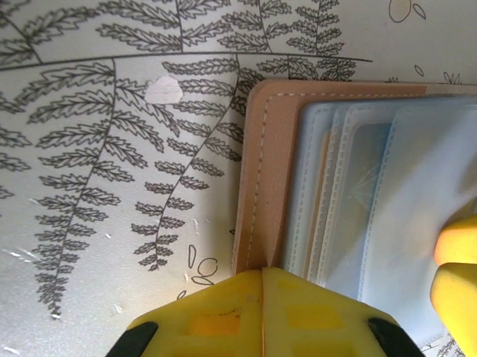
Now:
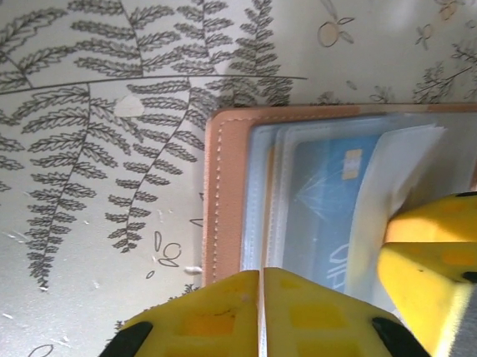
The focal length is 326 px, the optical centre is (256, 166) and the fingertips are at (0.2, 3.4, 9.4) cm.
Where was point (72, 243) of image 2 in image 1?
[91, 261]
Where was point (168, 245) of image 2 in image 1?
[204, 261]
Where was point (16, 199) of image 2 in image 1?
[20, 208]
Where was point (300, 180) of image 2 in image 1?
[357, 173]
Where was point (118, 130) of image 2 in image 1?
[150, 120]
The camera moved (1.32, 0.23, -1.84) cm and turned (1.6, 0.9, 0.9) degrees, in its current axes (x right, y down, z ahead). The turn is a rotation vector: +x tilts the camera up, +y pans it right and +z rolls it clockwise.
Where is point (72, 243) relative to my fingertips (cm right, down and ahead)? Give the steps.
Match in image 1: (91, 261)
Lens distortion: small
Corrected for the turn = (91, 261) rotated by (-1.6, -0.9, -0.9) degrees = (85, 274)
Shift in y = 274 - 243 = 31 px
Pixels from centre = 274 - 166 = 108 px
Depth = (focal length · move down - pixels from centre · move ahead) / shift = (326 · 0.23 - 108 · (-1.84)) / 31 = (74.98 - (-198.72)) / 31 = 273.7 / 31 = 8.8 cm
Right of the camera = (x - centre x) · depth / focal length = (72 - 256) · 8.8 / 326 = -5.0 cm
Down from the camera = (y - centre y) · depth / focal length = (243 - 166) · 8.8 / 326 = 2.1 cm
Offset = (right, down, depth) - fingertips = (-5.0, 2.1, 8.8) - (0.2, 3.4, 9.4) = (-5.2, -1.3, -0.6) cm
Between the fingers? no
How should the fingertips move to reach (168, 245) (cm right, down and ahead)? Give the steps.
Match in image 1: (204, 261)
Lens distortion: small
Corrected for the turn = (204, 261) rotated by (-1.6, -0.9, -0.9) degrees = (200, 272)
Shift in x = 200 - 168 = 32 px
Pixels from centre = 200 - 256 = -56 px
Depth = (focal length · move right - pixels from centre · move ahead) / shift = (326 · 1.32 - (-56) · (-1.84)) / 32 = (430.32 - 103.04) / 32 = 327.28 / 32 = 10.2 cm
Right of the camera = (x - centre x) · depth / focal length = (168 - 256) · 10.2 / 326 = -2.8 cm
Down from the camera = (y - centre y) · depth / focal length = (245 - 166) · 10.2 / 326 = 2.5 cm
Offset = (right, down, depth) - fingertips = (-2.8, 2.5, 10.2) - (0.2, 3.4, 9.4) = (-3.0, -0.9, 0.8) cm
Between the fingers? maybe
